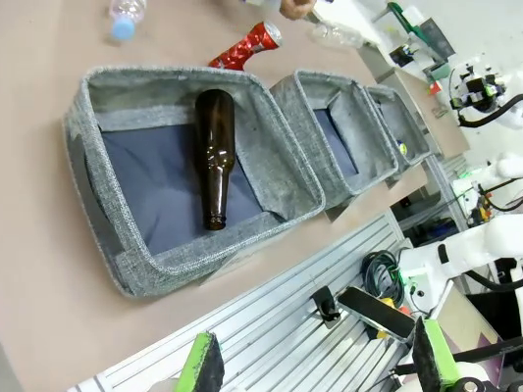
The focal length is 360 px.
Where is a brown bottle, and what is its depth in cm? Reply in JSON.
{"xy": [213, 158], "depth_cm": 41.4}
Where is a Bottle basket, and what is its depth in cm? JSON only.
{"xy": [108, 187], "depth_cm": 28.7}
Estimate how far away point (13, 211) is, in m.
0.293
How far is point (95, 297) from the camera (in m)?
0.324
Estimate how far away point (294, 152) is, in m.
0.483
